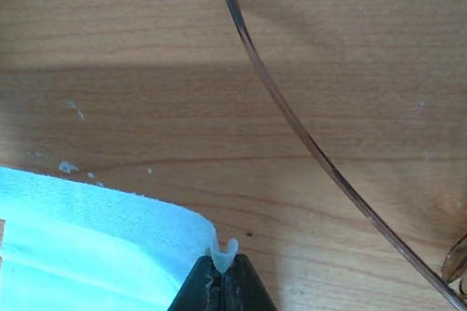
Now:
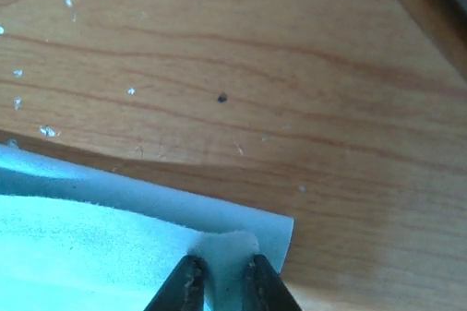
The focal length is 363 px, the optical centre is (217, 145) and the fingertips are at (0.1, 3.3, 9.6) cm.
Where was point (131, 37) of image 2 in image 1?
[190, 194]
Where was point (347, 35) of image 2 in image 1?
[327, 199]
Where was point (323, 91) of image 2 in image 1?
[314, 231]
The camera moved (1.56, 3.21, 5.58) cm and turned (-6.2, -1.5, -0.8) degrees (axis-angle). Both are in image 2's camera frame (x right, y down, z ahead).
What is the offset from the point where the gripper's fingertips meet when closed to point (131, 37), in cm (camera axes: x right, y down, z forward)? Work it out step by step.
Match in image 1: (190, 194)
Lens distortion: small
With the camera's turn undone = (190, 194) rotated by (6.2, 1.5, 0.8) degrees = (199, 154)
Shift in y = 154 − 37 = 117 px
Pixels from centre = 154 − 145 = 9 px
Depth = (focal length × move down − pixels from centre × move ahead) / shift = (363 × 3.21 − 9 × 5.58) / 117 = (1165.23 − 50.22) / 117 = 1115.01 / 117 = 9.5 cm
Right of the camera = (x − centre x) × depth / focal length = (131 − 217) × 9.5 / 363 = -2.3 cm
Down from the camera = (y − centre y) × depth / focal length = (37 − 145) × 9.5 / 363 = -2.8 cm
Offset = (right, down, depth) − fingertips = (-2.3, -2.8, 9.5) − (0.1, 3.3, 9.6) = (-2.4, -6.1, -0.1) cm
If I closed now, would that point be between the fingertips? no
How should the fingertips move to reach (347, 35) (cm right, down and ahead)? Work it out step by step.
Match in image 1: (327, 199)
Lens distortion: small
With the camera's turn undone = (327, 199) rotated by (6.2, 1.5, 0.8) degrees = (336, 161)
Shift in y = 161 − 35 = 126 px
Pixels from centre = 161 − 145 = 16 px
Depth = (focal length × move down − pixels from centre × move ahead) / shift = (363 × 3.21 − 16 × 5.58) / 126 = (1165.23 − 89.28) / 126 = 1075.95 / 126 = 8.5 cm
Right of the camera = (x − centre x) × depth / focal length = (347 − 217) × 8.5 / 363 = 3.0 cm
Down from the camera = (y − centre y) × depth / focal length = (35 − 145) × 8.5 / 363 = -2.6 cm
Offset = (right, down, depth) − fingertips = (3.0, -2.6, 8.5) − (0.1, 3.3, 9.6) = (2.9, -5.9, -1.1) cm
If I closed now, would that point be between the fingertips? no
